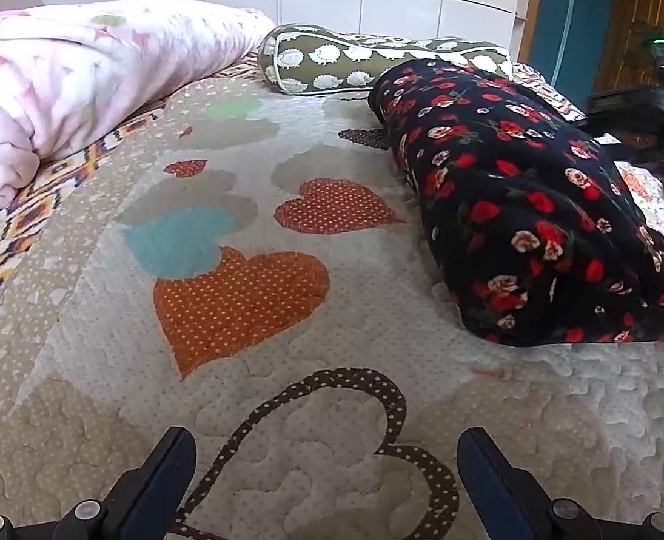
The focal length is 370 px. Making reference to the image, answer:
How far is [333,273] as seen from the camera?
0.25 metres

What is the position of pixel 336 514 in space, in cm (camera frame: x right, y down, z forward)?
(0.2, 10.2, 13.3)

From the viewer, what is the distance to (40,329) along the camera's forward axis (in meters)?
0.20

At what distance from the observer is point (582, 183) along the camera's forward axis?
0.586 feet

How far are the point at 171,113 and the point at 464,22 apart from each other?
1977 millimetres

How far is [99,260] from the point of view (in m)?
0.25

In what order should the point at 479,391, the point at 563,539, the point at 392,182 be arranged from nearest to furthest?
the point at 563,539
the point at 479,391
the point at 392,182

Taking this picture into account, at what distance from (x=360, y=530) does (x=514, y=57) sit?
306.7 centimetres

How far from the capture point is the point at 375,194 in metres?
0.33

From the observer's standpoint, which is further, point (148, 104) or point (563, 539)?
point (148, 104)

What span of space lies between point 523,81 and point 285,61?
30.11 inches

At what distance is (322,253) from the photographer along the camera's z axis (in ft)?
0.86

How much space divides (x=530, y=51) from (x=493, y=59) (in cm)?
272.4

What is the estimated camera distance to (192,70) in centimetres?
62.4

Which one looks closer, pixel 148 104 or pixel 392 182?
pixel 392 182

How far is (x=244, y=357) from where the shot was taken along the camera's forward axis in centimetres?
19.5

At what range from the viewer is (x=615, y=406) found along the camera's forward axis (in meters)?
0.17

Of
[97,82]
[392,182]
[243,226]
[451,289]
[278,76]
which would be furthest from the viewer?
[278,76]

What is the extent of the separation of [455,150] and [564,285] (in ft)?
0.35

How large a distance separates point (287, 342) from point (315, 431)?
5.6 cm

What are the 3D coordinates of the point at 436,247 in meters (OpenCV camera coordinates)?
(0.062, -0.014, 0.217)

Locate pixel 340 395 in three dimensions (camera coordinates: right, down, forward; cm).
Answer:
(0.4, 6.2, 18.0)

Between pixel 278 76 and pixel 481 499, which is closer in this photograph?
pixel 481 499
